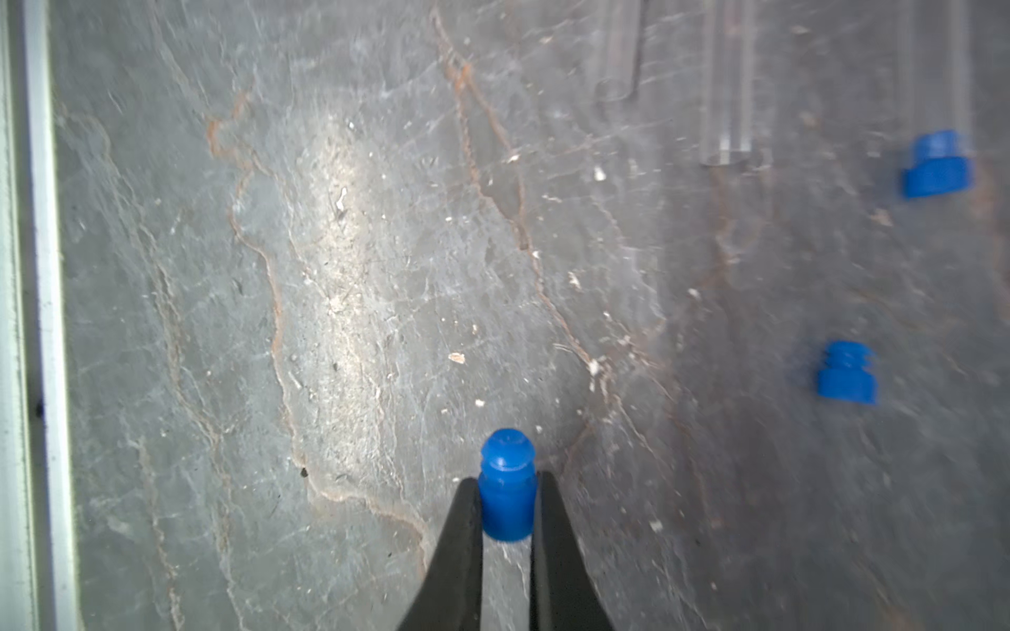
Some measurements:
Query: If you measured from the camera, would the blue stopper at column 506, row 482 or the test tube at column 727, row 97 be closer?
Result: blue stopper
